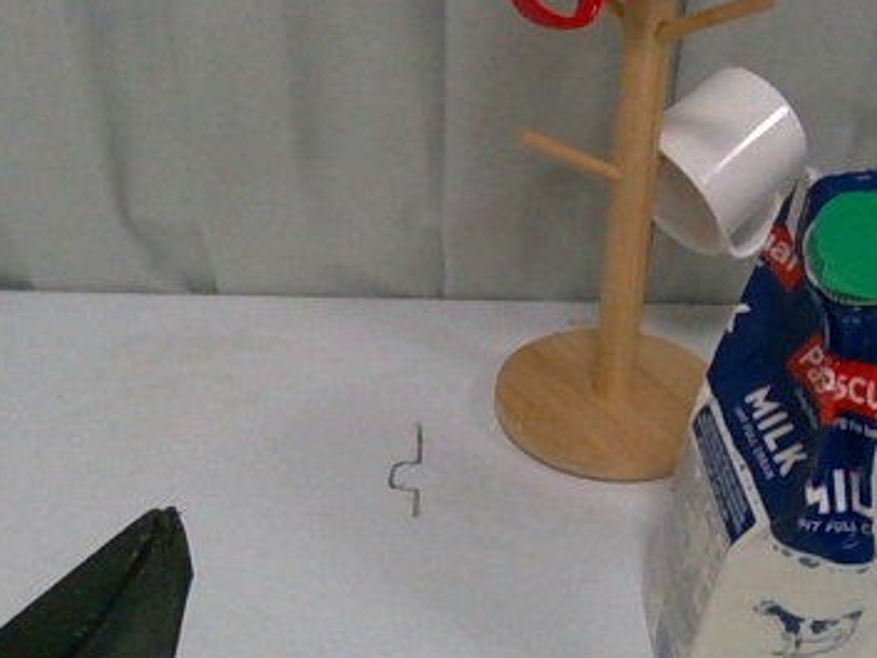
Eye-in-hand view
Q: Estimate the camera's range to the green cap. In centimeters, please. Tell me briefly.
A: Close to 28.2 cm.
Q: What lateral offset do the fingertips have to make up to be aligned with the green cap (centimeters)? Tell me briefly.
A: Just about 9.9 cm to the right.
